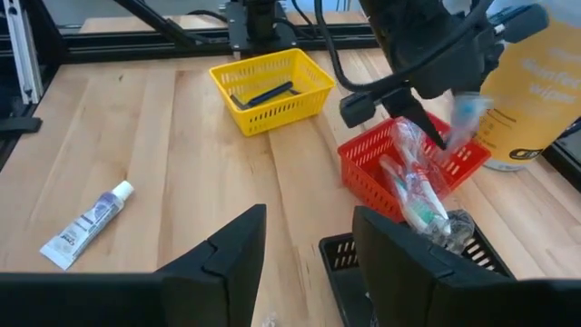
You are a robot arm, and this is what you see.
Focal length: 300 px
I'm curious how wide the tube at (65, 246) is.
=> It's about 2.7 centimeters across.
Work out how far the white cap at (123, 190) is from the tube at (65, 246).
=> Approximately 7.5 centimeters.
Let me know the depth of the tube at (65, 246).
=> The tube at (65, 246) sits about 29.2 centimeters away.
